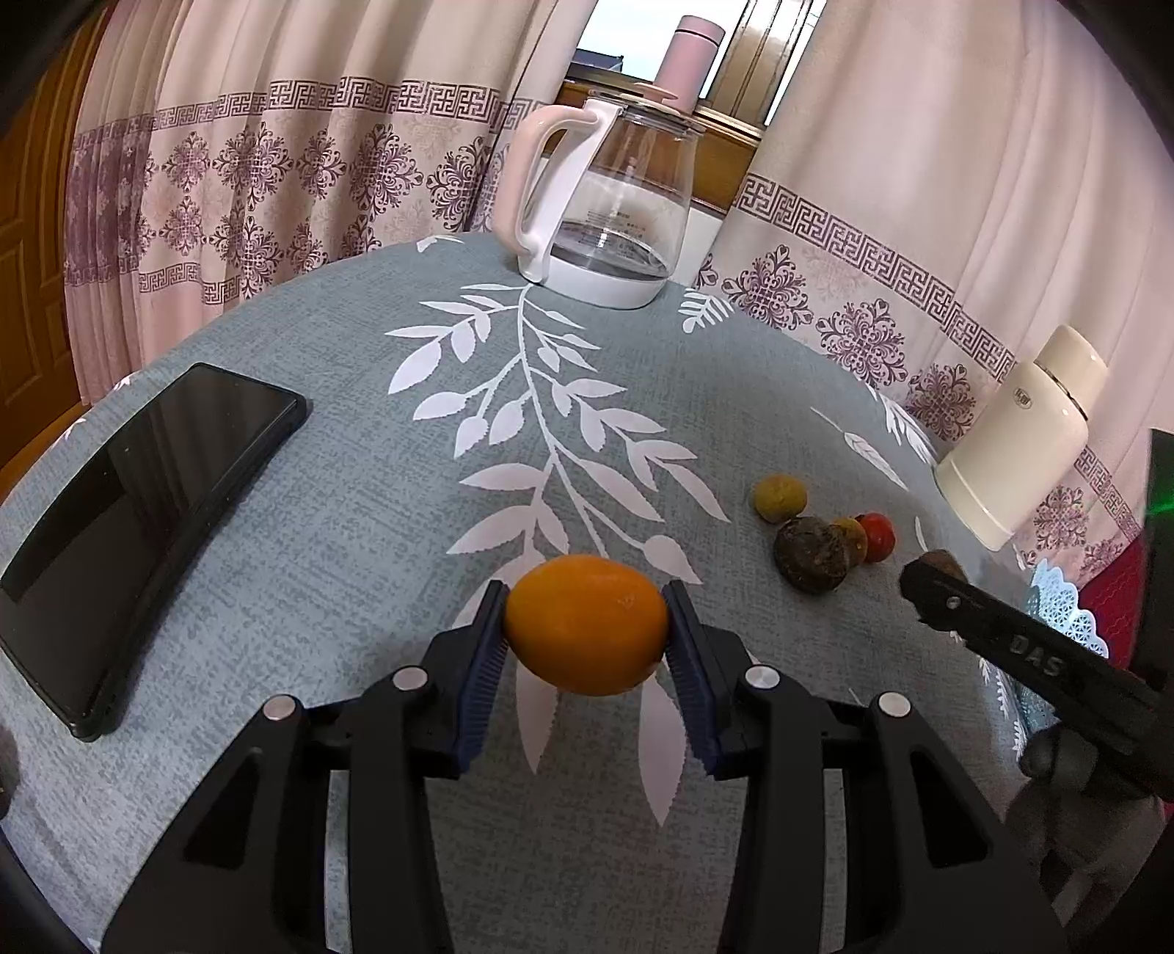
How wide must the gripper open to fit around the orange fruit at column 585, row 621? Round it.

4 centimeters

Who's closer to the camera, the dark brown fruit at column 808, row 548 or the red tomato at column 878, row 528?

the dark brown fruit

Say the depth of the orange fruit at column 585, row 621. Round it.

10 centimeters

